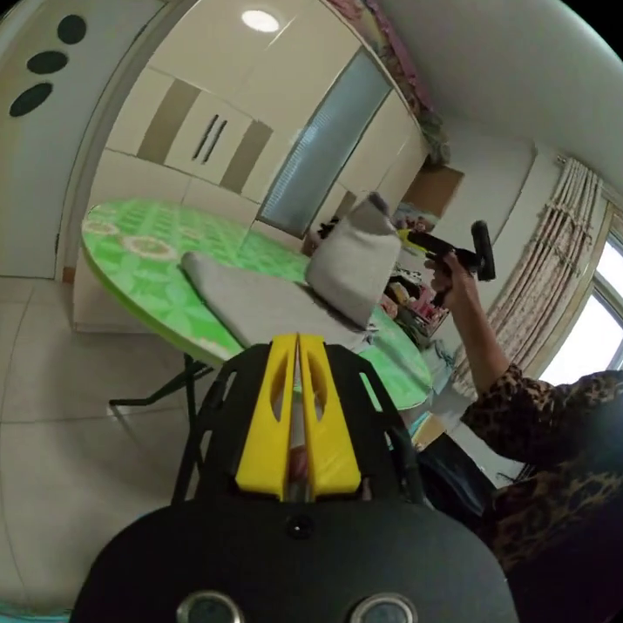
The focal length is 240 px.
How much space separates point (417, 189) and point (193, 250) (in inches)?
113.80

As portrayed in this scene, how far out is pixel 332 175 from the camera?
1.670 metres

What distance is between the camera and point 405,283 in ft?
7.234

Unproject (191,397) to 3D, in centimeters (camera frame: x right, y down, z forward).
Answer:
(-40.7, 28.7, 73.0)

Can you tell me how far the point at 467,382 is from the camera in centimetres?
187.0

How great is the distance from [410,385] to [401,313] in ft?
5.982

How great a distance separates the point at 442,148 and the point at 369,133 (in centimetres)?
108.8

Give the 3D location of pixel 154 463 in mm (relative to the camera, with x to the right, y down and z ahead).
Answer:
(-626, 599, 728)

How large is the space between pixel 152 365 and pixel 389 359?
1.246 meters

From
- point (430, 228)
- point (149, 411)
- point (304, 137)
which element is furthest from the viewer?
point (430, 228)

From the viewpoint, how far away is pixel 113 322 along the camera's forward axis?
3.682ft

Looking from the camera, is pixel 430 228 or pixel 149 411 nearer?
pixel 149 411

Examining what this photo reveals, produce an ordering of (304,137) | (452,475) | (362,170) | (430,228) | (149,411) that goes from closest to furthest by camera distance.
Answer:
(452,475) < (149,411) < (304,137) < (362,170) < (430,228)

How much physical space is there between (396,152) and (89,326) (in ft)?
8.891

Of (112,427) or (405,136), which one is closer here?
(112,427)

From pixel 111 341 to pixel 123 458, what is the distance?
0.726 metres

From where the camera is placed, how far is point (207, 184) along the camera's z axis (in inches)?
44.24

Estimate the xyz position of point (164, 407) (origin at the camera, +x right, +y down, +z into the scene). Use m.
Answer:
(-0.712, 0.453, 0.987)

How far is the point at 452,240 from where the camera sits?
2352mm

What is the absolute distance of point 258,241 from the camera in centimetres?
93.3

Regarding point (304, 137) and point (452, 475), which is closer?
point (452, 475)

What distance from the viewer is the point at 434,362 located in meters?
1.997

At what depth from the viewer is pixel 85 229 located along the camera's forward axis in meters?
0.291
